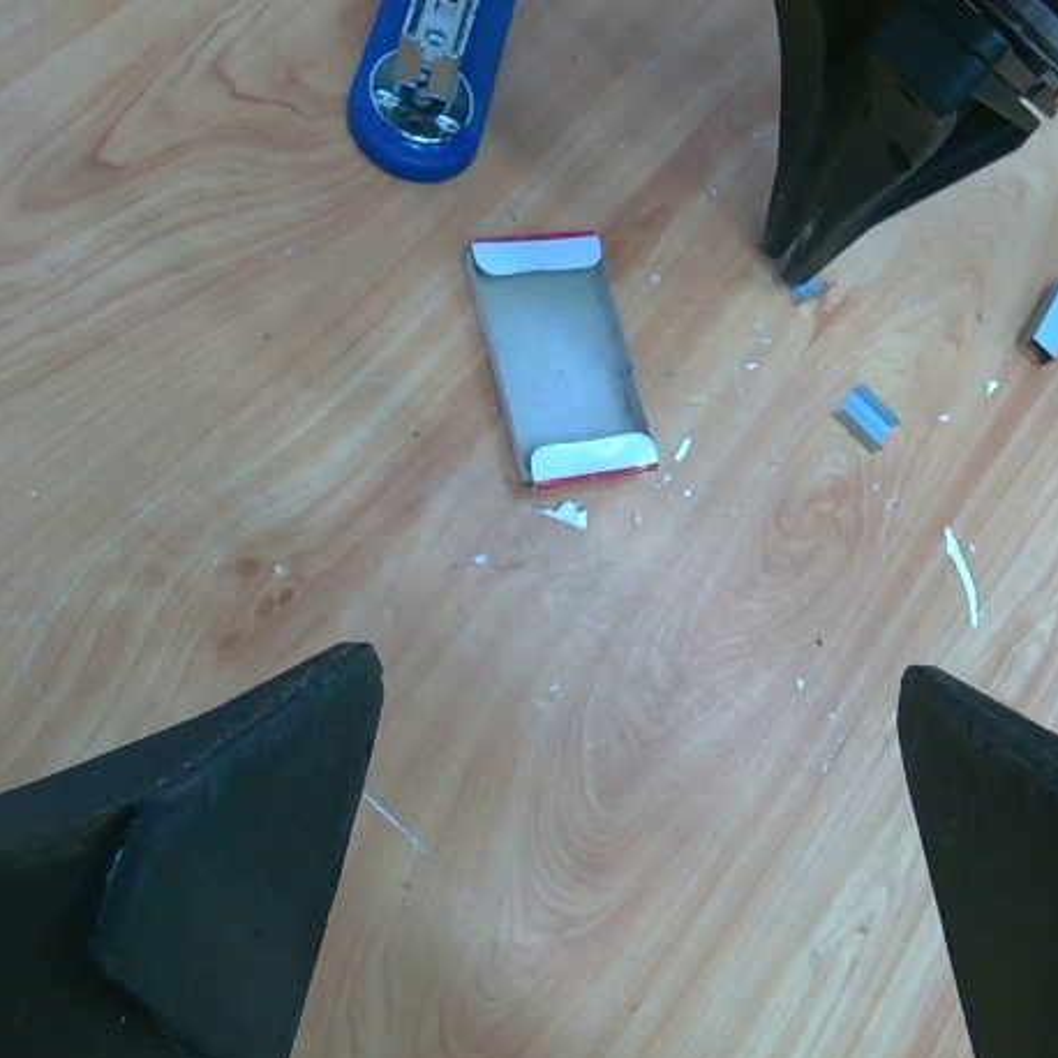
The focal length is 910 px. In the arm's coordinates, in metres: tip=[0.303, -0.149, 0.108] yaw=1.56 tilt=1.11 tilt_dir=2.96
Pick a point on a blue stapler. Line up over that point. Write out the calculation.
Blue stapler: pixel (430, 58)
Going straight down, the gripper lands at: (515, 702)
Error right in the picture ≈ -0.038 m
Error up in the picture ≈ 0.162 m
Picture right, in the arm's axes = (cos(yaw), sin(yaw)) = (cos(1.56), sin(1.56)) = (0.011, 1.000)
Picture up, in the arm's axes = (-sin(yaw), cos(yaw)) = (-1.000, 0.011)
Move = error right × picture right + error up × picture up = -0.038 × (0.011, 1.000) + 0.162 × (-1.000, 0.011) = (-0.162, -0.036) m
New position = tip + move = (0.303, -0.149) + (-0.162, -0.036) = (0.141, -0.185) m
Distance to move = √((-0.162)² + (-0.036)²) = 0.166 m
Lined up already (within 0.02 m)? 0.166 ≥ 0.02, so no
